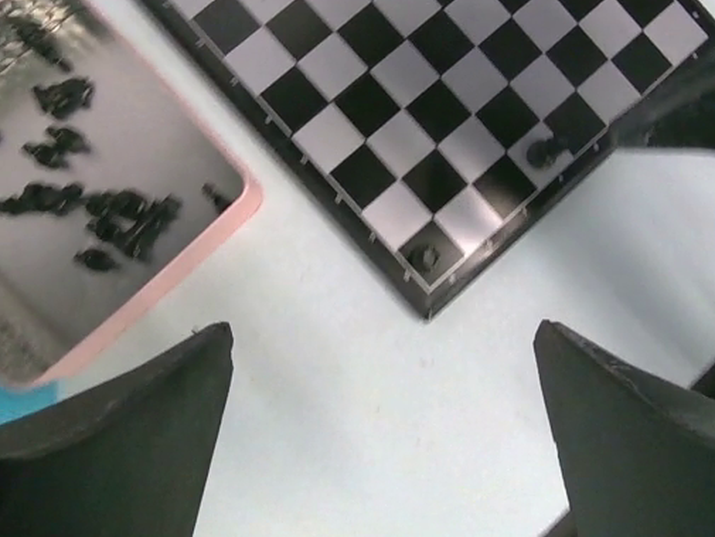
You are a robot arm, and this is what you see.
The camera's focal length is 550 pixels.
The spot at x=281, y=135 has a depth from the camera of 0.342 metres.
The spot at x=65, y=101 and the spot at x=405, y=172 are 0.212 metres apart.
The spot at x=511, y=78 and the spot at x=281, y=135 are 0.151 metres apart.
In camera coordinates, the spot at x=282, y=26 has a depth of 0.343 metres.
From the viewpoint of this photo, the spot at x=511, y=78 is 0.346 metres away.
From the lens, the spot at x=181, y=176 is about 0.351 metres away.
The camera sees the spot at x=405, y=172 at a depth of 0.342 metres.
